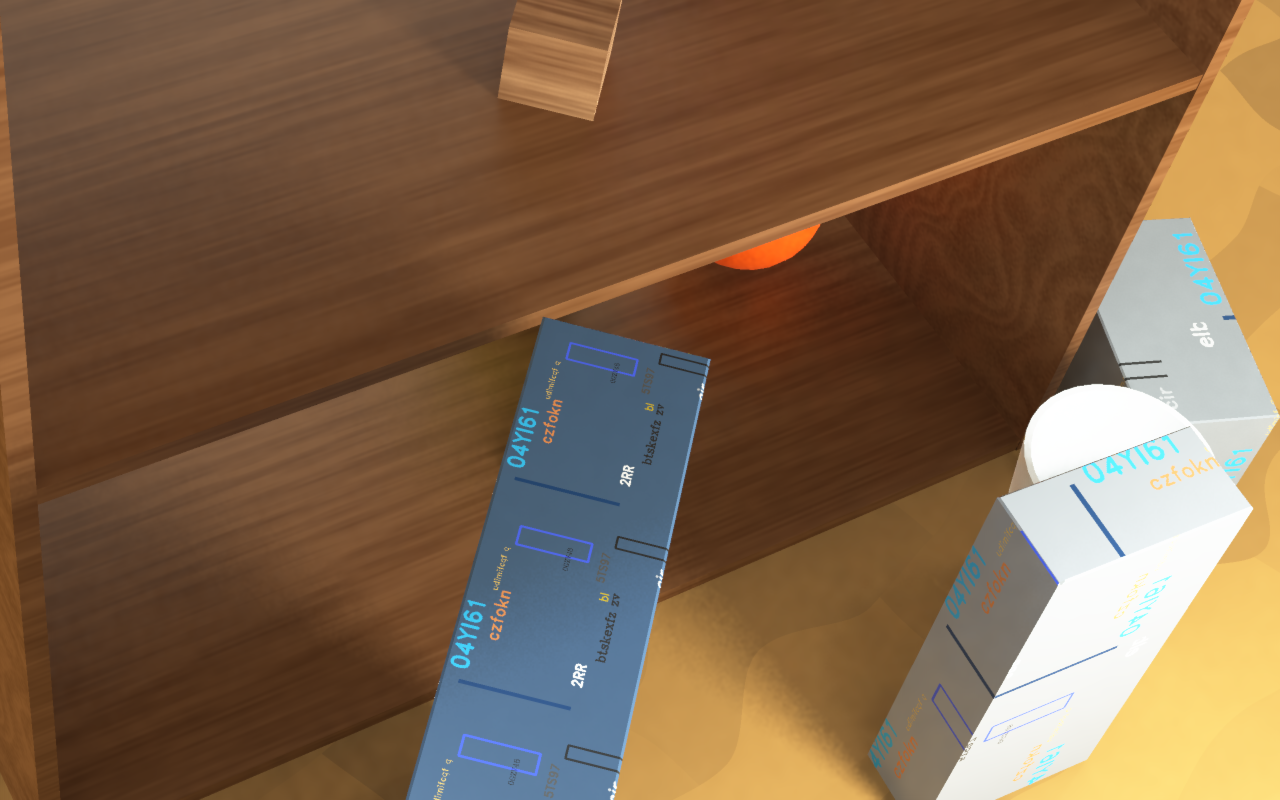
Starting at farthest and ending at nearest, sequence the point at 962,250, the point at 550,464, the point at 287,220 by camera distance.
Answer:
the point at 962,250 > the point at 287,220 > the point at 550,464

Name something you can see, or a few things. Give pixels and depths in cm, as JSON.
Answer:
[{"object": "box", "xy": [1057, 620], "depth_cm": 82.8}]

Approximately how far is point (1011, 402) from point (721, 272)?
152 millimetres

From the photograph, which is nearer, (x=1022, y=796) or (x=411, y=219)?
(x=411, y=219)

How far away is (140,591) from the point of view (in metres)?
0.952

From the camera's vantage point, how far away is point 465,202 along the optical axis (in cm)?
78.6

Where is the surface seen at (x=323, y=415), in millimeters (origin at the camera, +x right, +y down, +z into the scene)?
(-140, 7, 1020)

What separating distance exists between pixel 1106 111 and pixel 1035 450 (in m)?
0.171

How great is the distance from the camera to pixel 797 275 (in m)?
1.116

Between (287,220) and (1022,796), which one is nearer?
(287,220)

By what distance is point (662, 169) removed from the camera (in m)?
0.811

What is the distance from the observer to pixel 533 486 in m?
0.675

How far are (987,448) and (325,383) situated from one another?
0.430 m

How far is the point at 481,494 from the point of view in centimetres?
100.9

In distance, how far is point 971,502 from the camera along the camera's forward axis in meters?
1.060

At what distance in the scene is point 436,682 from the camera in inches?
37.35

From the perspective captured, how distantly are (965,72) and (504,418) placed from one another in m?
0.282

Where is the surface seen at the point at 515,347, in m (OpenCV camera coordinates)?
(-0.057, -0.024, 1.061)
